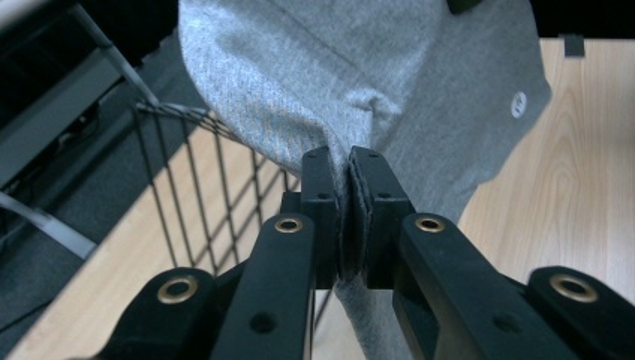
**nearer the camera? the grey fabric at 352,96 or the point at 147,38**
Should be the grey fabric at 352,96.

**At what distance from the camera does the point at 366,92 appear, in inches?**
I'd say 6.2 in.

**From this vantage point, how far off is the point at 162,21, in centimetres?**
It's 220.3 cm away.

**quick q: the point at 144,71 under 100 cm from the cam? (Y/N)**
N.

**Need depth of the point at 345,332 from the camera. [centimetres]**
About 29.0 cm from the camera.

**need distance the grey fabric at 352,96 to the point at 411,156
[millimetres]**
Approximately 51 mm.

